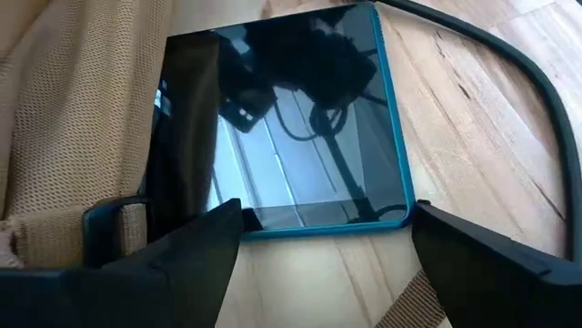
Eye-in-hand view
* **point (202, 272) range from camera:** 7 cm.
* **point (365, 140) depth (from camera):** 12 cm.
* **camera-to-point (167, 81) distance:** 14 cm.
